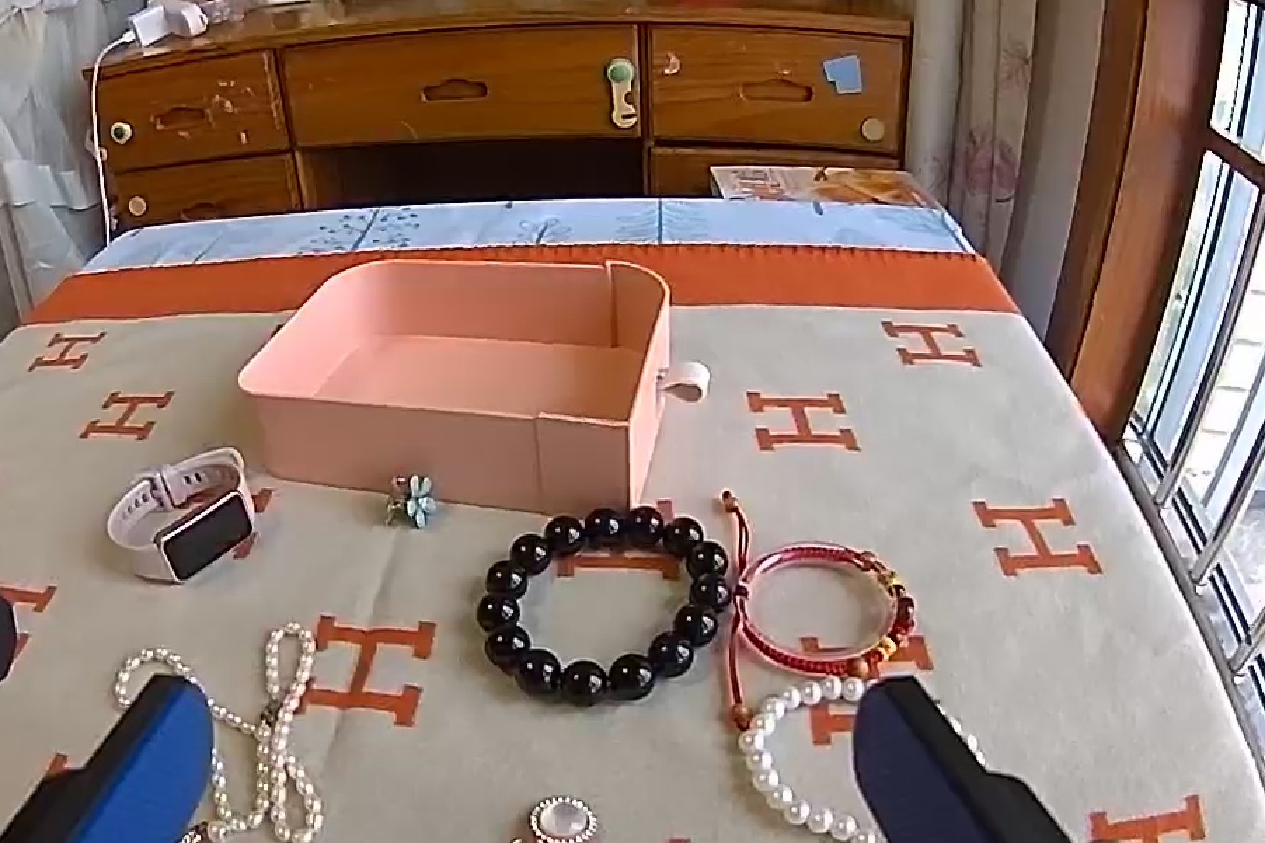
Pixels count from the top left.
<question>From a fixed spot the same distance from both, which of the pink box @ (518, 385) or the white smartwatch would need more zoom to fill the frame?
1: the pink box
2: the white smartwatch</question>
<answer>2</answer>
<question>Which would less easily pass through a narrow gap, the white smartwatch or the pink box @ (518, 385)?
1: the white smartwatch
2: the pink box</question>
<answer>2</answer>
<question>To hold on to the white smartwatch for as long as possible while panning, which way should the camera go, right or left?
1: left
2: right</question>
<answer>1</answer>
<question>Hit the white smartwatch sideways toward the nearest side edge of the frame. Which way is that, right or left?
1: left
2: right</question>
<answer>1</answer>
